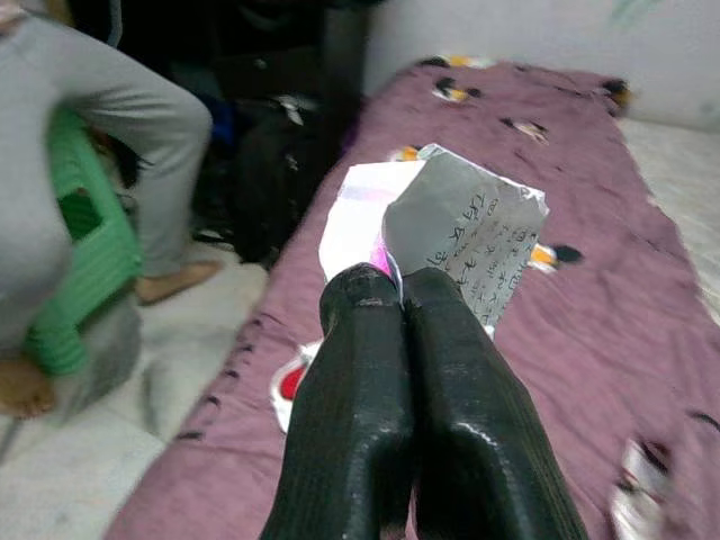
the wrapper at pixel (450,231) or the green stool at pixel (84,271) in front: the wrapper
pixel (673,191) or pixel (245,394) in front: pixel (245,394)
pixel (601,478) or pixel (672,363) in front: pixel (601,478)
